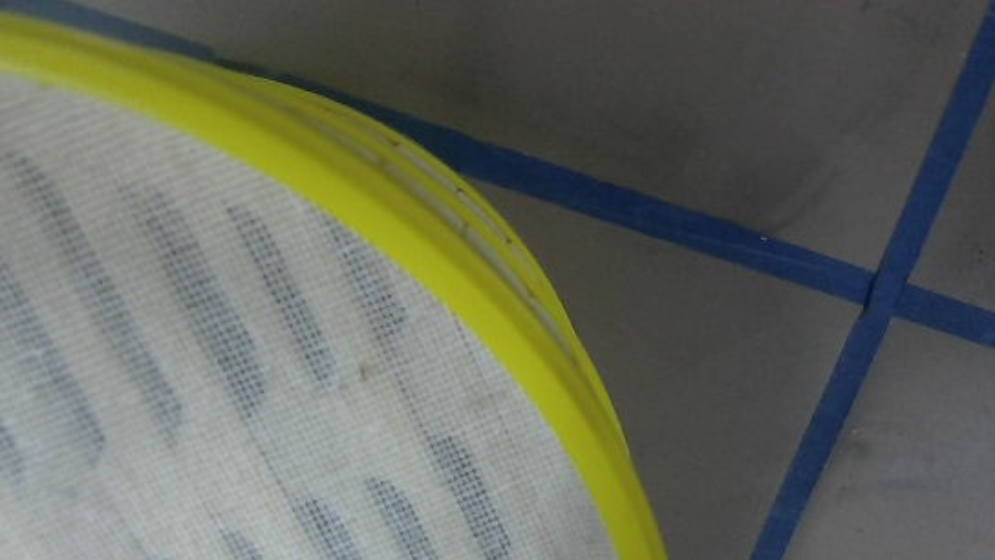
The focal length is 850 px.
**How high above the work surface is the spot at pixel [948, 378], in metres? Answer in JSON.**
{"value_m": 0.000}

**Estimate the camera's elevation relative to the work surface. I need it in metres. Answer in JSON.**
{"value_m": 0.229}

